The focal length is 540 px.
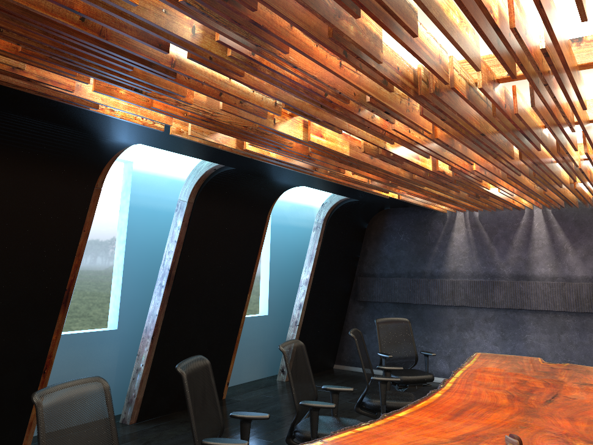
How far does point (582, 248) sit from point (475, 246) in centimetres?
169

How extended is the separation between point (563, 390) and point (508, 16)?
4.07 meters

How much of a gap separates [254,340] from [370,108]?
22.6 feet

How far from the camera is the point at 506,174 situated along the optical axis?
6.08 metres

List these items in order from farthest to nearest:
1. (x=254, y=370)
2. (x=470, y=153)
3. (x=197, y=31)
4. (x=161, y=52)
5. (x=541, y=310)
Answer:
(x=254, y=370)
(x=541, y=310)
(x=470, y=153)
(x=161, y=52)
(x=197, y=31)

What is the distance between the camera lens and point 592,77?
460 centimetres

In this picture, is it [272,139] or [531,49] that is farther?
[272,139]

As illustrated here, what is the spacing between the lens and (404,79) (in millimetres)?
3162

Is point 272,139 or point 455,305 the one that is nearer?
point 272,139

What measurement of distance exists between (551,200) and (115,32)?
288 inches

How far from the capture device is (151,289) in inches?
308

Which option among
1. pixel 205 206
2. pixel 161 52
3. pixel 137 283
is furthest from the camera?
pixel 137 283

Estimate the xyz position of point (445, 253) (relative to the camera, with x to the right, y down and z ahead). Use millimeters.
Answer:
(2714, 544, 9942)

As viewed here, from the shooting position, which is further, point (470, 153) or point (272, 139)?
point (470, 153)

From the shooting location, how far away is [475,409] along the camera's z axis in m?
4.43

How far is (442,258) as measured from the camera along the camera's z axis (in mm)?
9967

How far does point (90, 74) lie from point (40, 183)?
2.50 metres

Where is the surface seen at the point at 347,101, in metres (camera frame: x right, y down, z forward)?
(0.33, -0.78, 3.42)

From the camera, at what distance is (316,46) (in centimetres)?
270

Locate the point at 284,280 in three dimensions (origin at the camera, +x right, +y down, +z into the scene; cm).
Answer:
(-23, 108, 1055)

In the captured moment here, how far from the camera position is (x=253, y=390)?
895 cm

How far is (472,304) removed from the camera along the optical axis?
9.60 meters

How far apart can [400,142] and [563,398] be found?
2610 millimetres
